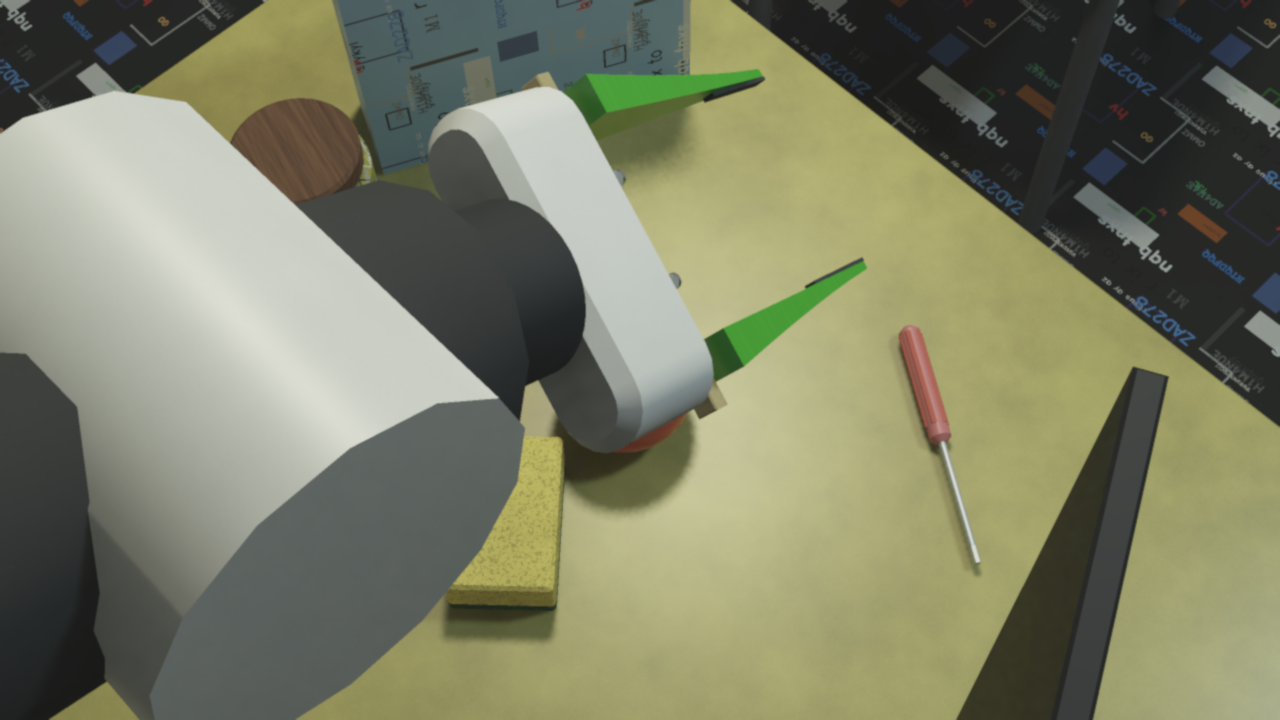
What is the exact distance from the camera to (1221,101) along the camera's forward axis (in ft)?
6.869

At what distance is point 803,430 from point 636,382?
0.484 metres

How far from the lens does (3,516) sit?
325 millimetres

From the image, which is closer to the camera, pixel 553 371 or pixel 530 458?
pixel 553 371

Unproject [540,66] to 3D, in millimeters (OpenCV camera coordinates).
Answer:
(-58, -170, 983)

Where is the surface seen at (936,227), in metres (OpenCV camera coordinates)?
(0.174, -0.078, 0.995)

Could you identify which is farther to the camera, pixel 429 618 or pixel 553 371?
pixel 429 618

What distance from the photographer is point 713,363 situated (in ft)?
1.637

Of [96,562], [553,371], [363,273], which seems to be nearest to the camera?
[96,562]

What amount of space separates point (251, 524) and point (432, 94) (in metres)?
0.678

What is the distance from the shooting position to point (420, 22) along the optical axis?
91.6 cm

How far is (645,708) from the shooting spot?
2.829ft

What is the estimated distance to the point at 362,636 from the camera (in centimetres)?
39.4

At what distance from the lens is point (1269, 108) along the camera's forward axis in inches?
82.17

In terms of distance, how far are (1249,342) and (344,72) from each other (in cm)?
125.0

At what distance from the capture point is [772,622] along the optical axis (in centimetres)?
88.3

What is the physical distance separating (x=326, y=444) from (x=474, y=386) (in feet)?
0.140

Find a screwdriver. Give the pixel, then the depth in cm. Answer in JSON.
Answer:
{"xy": [933, 414], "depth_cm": 92.3}
